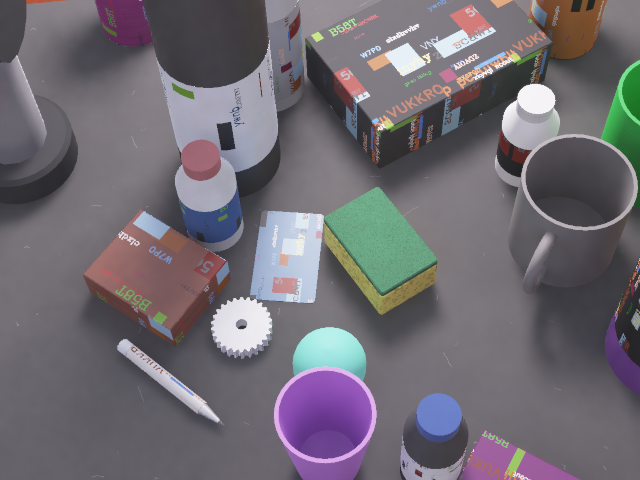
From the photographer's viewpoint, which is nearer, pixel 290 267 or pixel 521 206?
pixel 521 206

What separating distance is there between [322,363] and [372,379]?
0.220 feet

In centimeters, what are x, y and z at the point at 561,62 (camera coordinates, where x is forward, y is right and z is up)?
(103.9, 22.4, 16.5)

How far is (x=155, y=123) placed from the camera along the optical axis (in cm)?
101.7

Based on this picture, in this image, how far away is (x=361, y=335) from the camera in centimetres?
90.4

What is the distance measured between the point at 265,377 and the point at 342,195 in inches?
7.14

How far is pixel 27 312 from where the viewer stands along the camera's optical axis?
36.33 inches

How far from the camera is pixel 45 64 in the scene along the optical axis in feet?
3.461

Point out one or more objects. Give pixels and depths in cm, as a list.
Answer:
- box (423, 68): 97.0 cm
- marker (167, 380): 87.6 cm

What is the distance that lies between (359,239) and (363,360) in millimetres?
106

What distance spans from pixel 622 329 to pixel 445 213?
193 millimetres

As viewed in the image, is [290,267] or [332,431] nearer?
[332,431]

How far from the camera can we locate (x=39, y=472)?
33.59 inches

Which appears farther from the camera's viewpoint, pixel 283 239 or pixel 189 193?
pixel 283 239

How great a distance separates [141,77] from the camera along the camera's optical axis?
1044mm

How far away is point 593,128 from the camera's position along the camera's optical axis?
1.000 m

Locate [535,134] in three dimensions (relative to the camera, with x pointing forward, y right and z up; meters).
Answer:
(0.910, 0.175, 0.086)

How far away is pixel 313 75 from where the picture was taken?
1.020 meters
